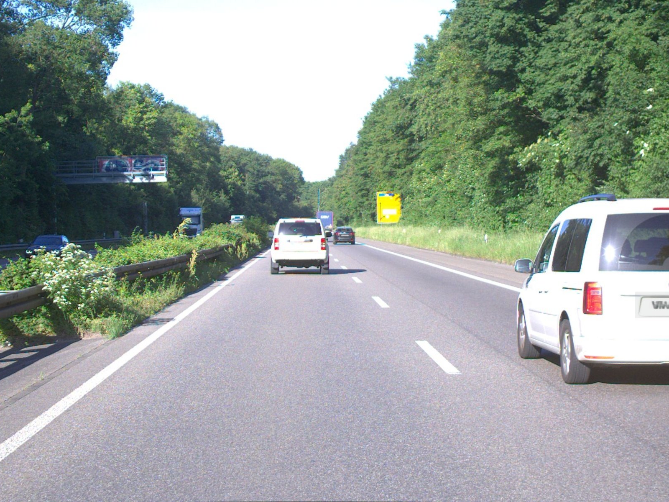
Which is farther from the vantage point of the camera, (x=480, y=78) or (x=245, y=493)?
(x=480, y=78)

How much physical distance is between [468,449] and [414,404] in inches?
97.0

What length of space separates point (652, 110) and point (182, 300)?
25388 millimetres

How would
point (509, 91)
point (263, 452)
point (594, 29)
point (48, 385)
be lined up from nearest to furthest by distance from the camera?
point (263, 452) < point (48, 385) < point (594, 29) < point (509, 91)

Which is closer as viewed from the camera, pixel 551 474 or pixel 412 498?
pixel 412 498

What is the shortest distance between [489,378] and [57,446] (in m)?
5.70

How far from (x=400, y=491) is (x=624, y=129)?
44.3m

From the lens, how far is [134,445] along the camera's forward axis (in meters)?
9.77

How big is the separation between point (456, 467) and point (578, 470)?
760 mm

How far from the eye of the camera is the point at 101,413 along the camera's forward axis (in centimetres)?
1148

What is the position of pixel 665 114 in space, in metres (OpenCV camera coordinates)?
(11.11, -4.54, 48.30)

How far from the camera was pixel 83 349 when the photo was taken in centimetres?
1758

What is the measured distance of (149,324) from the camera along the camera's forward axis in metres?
21.5

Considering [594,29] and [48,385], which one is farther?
[594,29]

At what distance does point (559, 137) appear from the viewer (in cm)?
6768

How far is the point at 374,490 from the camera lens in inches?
328

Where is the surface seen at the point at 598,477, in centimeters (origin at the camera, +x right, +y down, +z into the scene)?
(163, 138, 888)

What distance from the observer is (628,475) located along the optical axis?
8819 millimetres

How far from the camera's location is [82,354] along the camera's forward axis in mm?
16866

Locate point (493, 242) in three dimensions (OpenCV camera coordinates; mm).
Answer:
(7795, -399, 70457)

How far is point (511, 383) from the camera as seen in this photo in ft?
45.5

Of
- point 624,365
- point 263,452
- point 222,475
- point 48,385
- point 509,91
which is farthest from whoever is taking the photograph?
point 509,91

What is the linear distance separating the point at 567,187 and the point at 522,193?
35.3ft
